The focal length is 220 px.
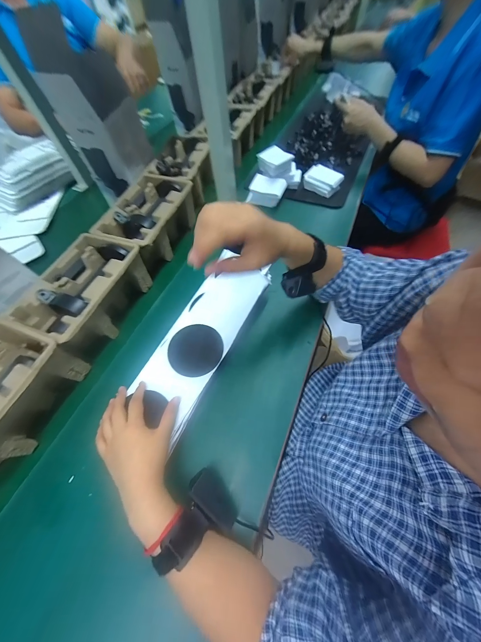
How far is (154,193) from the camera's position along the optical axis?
552 mm

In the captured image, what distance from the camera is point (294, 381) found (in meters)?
0.438

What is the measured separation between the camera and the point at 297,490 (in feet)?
1.395

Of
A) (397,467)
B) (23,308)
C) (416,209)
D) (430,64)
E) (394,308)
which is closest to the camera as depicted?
(397,467)

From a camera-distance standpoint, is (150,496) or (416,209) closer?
(150,496)

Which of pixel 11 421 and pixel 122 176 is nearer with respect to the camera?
pixel 11 421

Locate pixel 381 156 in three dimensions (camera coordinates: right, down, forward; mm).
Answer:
(448, -520, 710)

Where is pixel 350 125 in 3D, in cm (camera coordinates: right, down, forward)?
(31.7, -56.2, 64.3)

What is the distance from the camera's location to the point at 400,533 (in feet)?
0.599

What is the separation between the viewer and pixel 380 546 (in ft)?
0.590

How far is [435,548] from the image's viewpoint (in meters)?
0.163

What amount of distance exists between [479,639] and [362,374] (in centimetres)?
22.3

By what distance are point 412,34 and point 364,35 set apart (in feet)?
0.857

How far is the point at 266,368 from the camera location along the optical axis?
0.455 metres

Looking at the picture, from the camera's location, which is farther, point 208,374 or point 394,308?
point 208,374

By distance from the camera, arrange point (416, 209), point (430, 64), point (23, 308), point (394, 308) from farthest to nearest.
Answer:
point (416, 209) → point (430, 64) → point (23, 308) → point (394, 308)

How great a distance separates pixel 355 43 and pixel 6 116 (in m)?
1.502

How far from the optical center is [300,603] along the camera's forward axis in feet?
0.675

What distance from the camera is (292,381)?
43.9 centimetres

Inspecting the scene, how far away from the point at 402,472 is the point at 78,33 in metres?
1.841

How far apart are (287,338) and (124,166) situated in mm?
563

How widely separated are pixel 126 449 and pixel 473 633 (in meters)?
0.312

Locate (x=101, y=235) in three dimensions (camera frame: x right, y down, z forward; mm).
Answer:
(-292, -179, 470)
